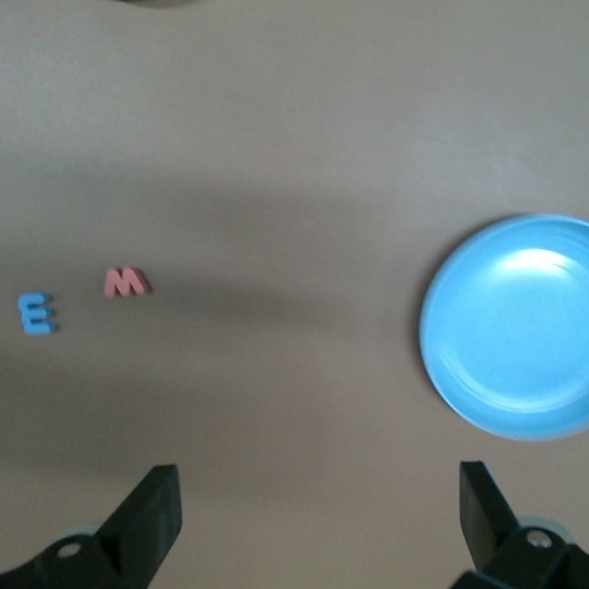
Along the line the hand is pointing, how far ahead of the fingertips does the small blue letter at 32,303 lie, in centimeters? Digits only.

26.6

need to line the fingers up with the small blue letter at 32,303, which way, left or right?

left

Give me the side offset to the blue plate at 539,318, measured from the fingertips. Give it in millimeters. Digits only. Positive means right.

178

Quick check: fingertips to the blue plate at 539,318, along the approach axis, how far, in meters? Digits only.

0.254

